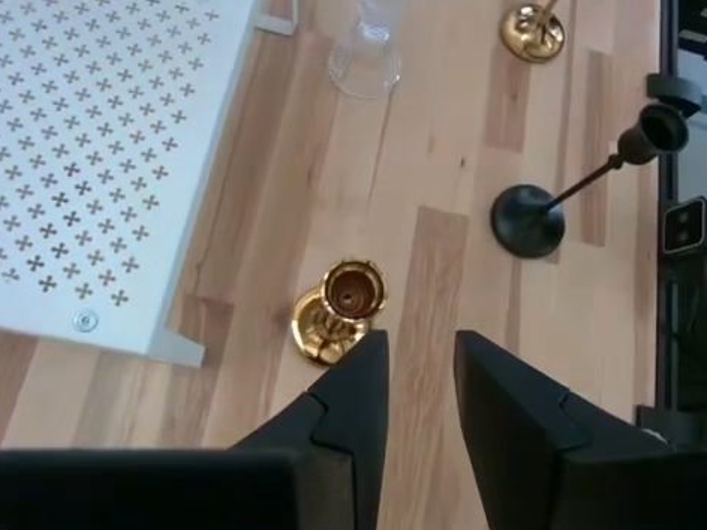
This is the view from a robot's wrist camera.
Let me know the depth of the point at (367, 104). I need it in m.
roughly 0.449 metres
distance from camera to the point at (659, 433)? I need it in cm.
roughly 39.3 centimetres
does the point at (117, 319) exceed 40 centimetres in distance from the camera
no
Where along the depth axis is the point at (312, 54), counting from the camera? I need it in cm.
roughly 45.6 centimetres
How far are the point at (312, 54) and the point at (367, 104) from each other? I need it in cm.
roughly 7.0 centimetres
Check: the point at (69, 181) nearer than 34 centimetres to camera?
yes
